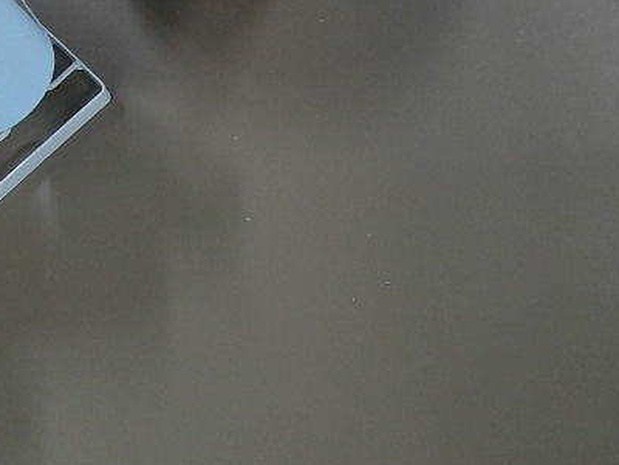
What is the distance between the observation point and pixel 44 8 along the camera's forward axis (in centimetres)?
45.7

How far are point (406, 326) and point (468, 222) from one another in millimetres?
72

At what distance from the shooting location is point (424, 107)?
1.459ft

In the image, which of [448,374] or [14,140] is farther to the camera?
[14,140]

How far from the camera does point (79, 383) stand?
40.6 cm

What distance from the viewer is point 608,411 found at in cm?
40.5

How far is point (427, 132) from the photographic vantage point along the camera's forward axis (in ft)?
1.447

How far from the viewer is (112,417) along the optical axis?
1.318 ft

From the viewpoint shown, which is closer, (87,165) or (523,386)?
(523,386)

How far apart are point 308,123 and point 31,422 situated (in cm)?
23.4

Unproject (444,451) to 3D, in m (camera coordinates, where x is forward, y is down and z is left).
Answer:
(0.399, 0.120, -0.074)

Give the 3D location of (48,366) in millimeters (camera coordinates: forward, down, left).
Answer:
(407, 76, 147)

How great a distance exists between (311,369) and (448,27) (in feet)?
0.758

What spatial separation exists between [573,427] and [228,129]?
26.3 cm

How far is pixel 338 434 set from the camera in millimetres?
401

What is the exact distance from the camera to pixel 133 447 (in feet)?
1.306

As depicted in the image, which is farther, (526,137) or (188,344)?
(526,137)

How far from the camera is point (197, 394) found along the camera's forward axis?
0.405 meters

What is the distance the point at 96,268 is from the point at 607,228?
30.2 cm

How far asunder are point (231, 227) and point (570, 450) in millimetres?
228

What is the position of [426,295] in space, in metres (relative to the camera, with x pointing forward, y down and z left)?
(0.419, 0.036, -0.068)
